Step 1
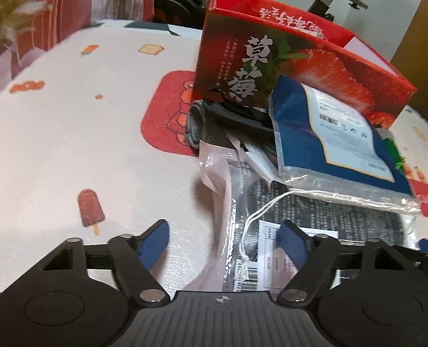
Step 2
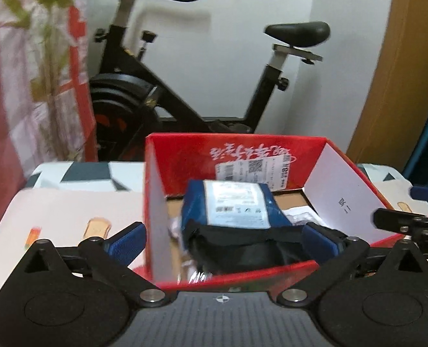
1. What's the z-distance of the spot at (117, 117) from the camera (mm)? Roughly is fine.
826
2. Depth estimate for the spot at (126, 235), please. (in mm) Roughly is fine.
110
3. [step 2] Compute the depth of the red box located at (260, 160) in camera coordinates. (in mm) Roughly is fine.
384
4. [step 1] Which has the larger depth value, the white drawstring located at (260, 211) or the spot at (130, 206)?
spot at (130, 206)
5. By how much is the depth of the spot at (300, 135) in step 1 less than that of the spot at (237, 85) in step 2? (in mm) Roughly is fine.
919
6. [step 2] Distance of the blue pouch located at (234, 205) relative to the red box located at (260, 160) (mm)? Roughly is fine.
90
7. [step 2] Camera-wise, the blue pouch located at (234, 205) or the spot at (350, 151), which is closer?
blue pouch located at (234, 205)
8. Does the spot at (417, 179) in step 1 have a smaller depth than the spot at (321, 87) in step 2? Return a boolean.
True
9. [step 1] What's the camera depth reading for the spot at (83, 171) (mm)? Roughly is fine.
204
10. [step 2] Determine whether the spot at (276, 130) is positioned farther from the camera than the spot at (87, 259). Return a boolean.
True
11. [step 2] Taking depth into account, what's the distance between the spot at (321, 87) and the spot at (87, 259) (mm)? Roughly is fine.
1047
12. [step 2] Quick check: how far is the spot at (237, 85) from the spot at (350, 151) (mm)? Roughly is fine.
620
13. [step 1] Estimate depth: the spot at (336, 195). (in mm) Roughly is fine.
160
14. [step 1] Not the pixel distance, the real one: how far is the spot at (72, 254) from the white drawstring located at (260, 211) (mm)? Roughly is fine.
111
